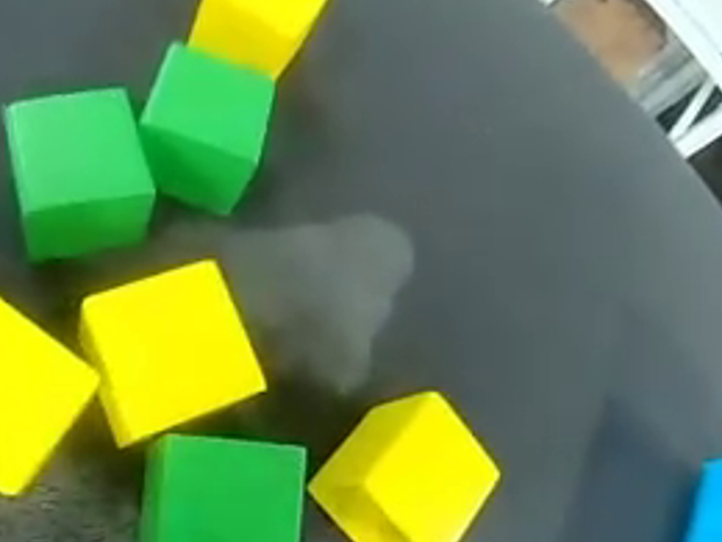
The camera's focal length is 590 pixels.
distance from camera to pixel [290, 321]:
0.15 meters
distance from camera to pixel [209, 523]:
0.10 meters
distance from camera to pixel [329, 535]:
0.14 meters
